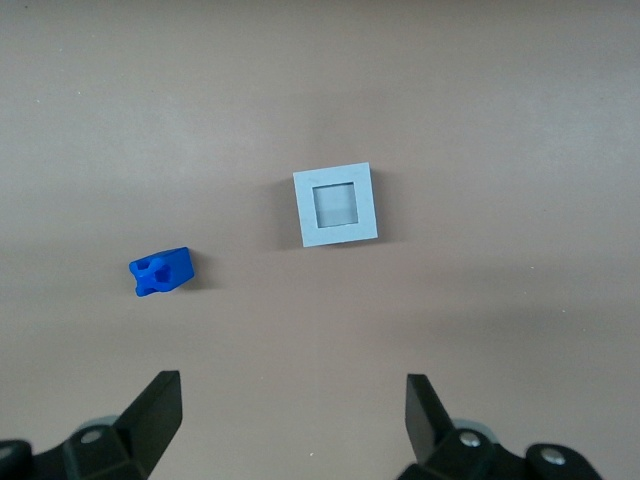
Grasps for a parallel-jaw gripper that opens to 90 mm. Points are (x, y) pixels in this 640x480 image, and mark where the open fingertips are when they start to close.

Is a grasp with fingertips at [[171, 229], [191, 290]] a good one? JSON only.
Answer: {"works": false, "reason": "misses"}

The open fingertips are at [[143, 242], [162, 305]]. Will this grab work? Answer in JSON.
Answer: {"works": true}

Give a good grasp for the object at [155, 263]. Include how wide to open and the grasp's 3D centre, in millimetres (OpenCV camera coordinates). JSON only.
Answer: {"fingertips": [[143, 249], [165, 296]], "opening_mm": 68, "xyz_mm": [-224, 43, 504]}

